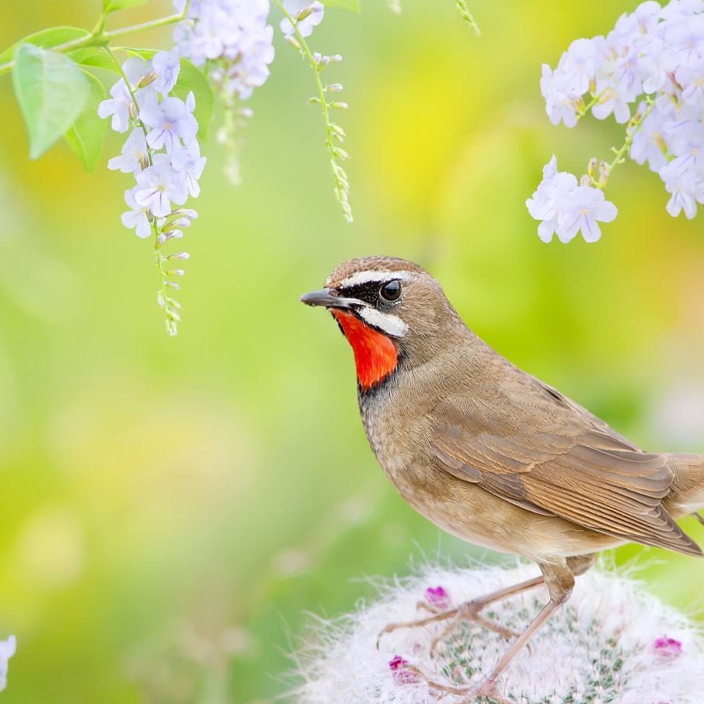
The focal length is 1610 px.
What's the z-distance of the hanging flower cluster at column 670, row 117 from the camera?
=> approx. 0.382 m
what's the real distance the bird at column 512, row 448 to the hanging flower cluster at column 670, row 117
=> approx. 0.102 m
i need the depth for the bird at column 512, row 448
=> approx. 0.437 m
